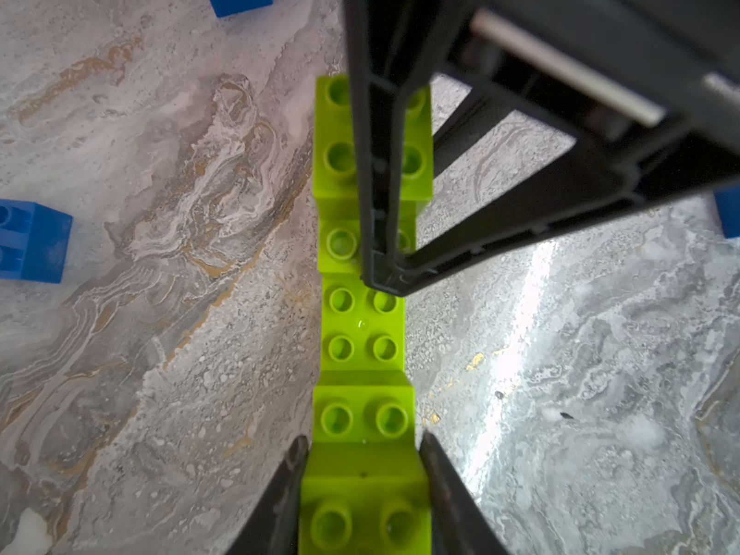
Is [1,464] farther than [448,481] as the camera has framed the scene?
Yes

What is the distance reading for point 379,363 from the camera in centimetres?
11.3

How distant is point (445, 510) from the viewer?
6.8 cm

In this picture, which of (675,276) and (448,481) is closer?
(448,481)

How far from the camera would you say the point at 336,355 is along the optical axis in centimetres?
11.2

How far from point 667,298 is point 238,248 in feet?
0.749

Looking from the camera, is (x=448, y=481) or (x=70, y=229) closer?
(x=448, y=481)

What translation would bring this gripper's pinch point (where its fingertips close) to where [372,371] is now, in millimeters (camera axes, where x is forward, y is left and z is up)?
(15, -2, 18)

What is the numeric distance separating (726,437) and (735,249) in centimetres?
9.6

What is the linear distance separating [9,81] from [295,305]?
0.181 meters

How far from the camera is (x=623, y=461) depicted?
0.160 m

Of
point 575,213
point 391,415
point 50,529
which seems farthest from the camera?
point 50,529

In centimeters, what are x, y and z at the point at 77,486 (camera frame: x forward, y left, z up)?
(13.9, 13.1, -8.8)

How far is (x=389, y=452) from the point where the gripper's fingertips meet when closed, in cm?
1.1

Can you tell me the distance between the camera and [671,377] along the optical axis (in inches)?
6.54

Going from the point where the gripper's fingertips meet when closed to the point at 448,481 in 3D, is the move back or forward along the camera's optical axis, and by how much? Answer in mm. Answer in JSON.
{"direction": "back", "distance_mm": 21}

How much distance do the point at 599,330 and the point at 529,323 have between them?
38 millimetres

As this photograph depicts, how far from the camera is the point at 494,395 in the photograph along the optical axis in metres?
0.158

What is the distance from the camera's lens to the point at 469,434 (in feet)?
0.508

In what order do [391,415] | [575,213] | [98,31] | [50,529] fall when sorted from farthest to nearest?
[98,31], [50,529], [391,415], [575,213]

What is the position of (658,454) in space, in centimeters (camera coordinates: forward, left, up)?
(16.1, -14.6, -8.4)

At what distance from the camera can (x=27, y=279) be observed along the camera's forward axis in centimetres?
13.1

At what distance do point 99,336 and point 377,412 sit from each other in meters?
0.141

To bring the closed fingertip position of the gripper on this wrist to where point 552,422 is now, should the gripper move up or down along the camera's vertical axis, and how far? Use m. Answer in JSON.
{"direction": "down", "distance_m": 0.019}

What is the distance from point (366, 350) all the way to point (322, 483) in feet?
0.145

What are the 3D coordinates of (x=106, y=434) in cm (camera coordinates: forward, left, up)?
(14.2, 12.1, -6.7)

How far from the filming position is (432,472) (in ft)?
0.259
